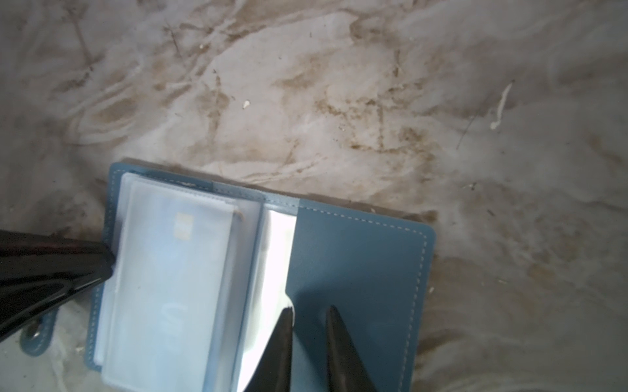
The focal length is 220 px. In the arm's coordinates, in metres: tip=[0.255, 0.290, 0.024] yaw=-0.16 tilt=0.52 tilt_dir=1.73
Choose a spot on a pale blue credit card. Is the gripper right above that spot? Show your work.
Pale blue credit card: pixel (183, 227)
Spot straight below the gripper: (312, 314)
Gap right in the image ≈ -0.060 m
Gap up in the image ≈ 0.036 m
Image right, in the arm's axes = (cos(yaw), sin(yaw)) = (cos(-0.16), sin(-0.16)) = (0.987, -0.159)
Image up, in the arm's axes = (-sin(yaw), cos(yaw)) = (0.159, 0.987)
Move = gap right × image right + gap up × image up = -0.060 × (0.987, -0.159) + 0.036 × (0.159, 0.987) = (-0.053, 0.045) m
Target = tip + move = (0.255, 0.290) + (-0.053, 0.045) = (0.202, 0.335) m
Length of the move = √((-0.053)² + 0.045²) = 0.070 m
Lined up (within 0.02 m)? 0.070 ≥ 0.02, so no
